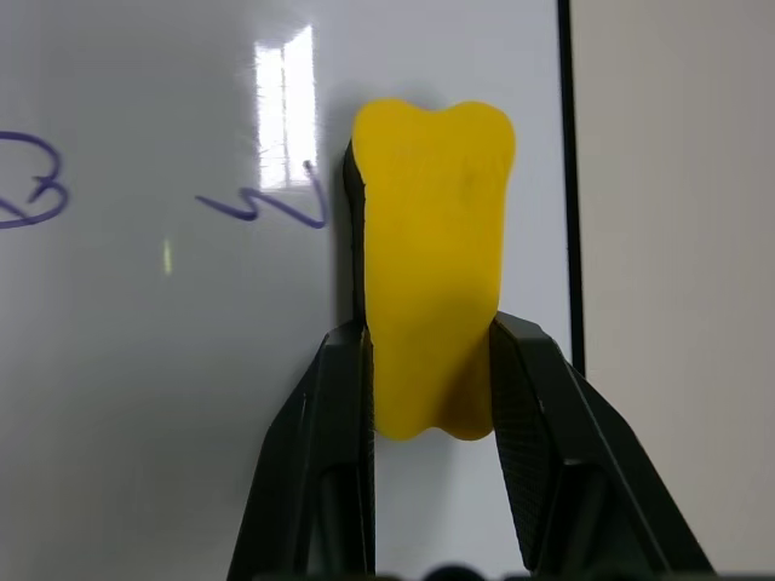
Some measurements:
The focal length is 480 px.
What's the real length of the eraser at 430,241, longest dimension (mm)? Roughly is fine. Just the number. Answer: 61
what depth is the eraser at 430,241 at
Report lengths in mm. Roughly is fine. Just the number. Answer: 92
The eraser at 430,241 width (mm)? Roughly is fine. Just the number. Answer: 28
